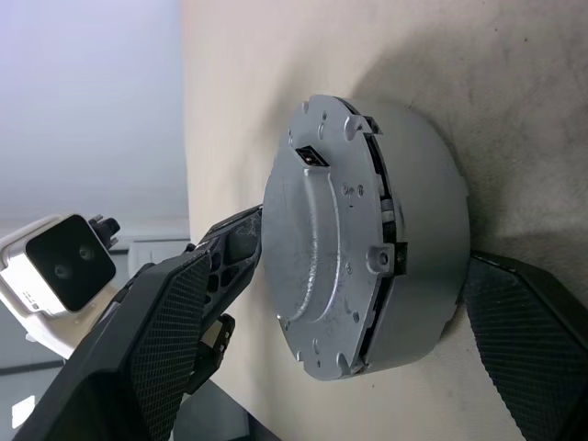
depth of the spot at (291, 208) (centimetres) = 12
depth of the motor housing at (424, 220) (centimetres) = 8
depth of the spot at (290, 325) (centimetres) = 13
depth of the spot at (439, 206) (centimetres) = 9
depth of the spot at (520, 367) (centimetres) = 7
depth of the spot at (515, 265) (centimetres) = 8
